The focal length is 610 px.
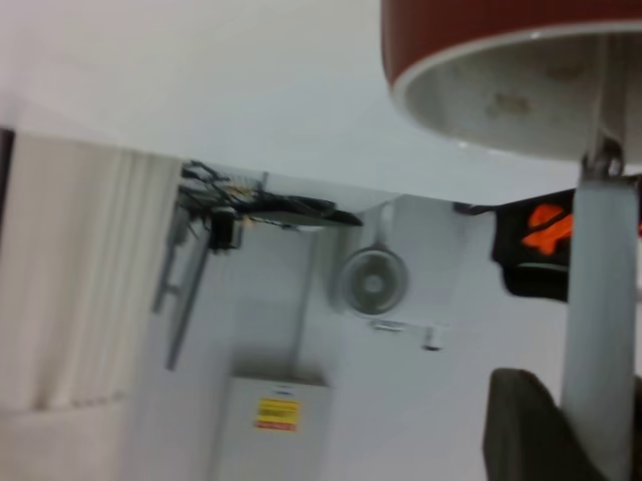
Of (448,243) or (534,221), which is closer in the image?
(534,221)

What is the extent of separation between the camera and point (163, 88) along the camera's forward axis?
1.410 ft

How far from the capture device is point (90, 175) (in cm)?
65.8

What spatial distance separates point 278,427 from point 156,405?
15.15 inches

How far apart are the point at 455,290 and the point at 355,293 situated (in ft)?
1.172

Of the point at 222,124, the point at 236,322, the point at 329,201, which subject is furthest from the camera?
the point at 236,322

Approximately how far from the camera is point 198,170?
3.490 feet

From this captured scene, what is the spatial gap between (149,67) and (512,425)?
350 millimetres

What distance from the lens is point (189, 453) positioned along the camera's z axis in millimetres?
1906

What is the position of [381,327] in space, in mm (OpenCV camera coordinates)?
(219, 271, 2026)

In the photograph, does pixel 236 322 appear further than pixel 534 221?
Yes

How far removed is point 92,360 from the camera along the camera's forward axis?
2.206 ft

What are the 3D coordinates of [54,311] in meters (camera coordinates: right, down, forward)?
(-0.273, 0.069, 0.644)

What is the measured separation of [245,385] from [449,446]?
0.734 metres

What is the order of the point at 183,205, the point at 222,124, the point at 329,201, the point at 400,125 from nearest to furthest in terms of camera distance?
the point at 400,125, the point at 222,124, the point at 329,201, the point at 183,205

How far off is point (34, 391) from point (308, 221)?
79.3cm

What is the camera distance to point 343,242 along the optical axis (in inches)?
77.16

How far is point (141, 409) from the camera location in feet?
6.193

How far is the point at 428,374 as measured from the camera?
206.0 cm

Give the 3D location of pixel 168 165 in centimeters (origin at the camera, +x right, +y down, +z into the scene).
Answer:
(-17.6, -9.5, 72.7)

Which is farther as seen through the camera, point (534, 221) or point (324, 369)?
point (324, 369)

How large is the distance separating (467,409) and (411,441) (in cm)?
22.4

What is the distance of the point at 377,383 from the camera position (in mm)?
2030
